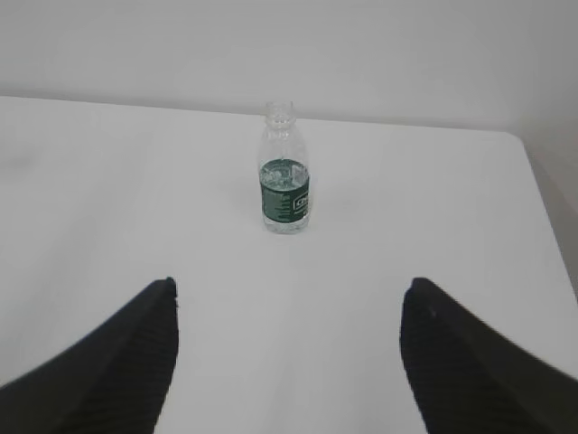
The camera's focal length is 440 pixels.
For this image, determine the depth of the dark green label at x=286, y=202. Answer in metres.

0.512 metres.

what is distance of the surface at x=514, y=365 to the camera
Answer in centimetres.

8.2 centimetres.

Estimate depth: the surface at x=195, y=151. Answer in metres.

0.678 metres.

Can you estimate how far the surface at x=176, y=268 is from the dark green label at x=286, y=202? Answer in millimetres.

152 millimetres.

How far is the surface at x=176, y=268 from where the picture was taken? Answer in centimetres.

52.3 centimetres.

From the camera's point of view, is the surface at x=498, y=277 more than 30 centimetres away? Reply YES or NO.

YES.

